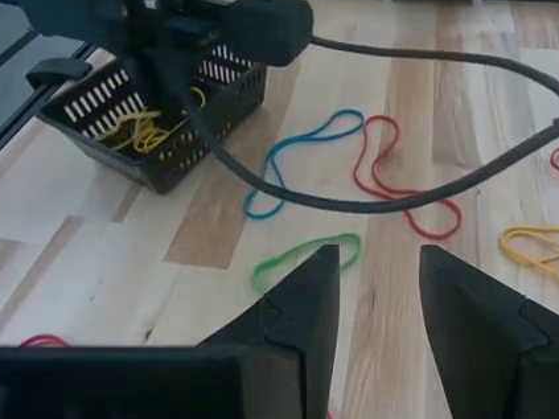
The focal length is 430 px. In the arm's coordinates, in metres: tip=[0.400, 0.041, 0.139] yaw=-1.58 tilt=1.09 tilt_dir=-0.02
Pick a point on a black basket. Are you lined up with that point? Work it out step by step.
Black basket: pixel (83, 111)
Spot straight below the gripper: (359, 418)
Gap right in the image ≈ -0.214 m
Gap up in the image ≈ 0.210 m
Image right, in the arm's axes = (cos(yaw), sin(yaw)) = (cos(-1.58), sin(-1.58)) = (-0.009, -1.000)
Image up, in the arm's axes = (-sin(yaw), cos(yaw)) = (1.000, -0.009)
Move = gap right × image right + gap up × image up = -0.214 × (-0.009, -1.000) + 0.210 × (1.000, -0.009) = (0.212, 0.212) m
Target = tip + move = (0.400, 0.041) + (0.212, 0.212) = (0.612, 0.253) m
Distance to move = √(0.212² + 0.212²) = 0.300 m
Lined up (within 0.02 m)? 0.300 ≥ 0.02, so no
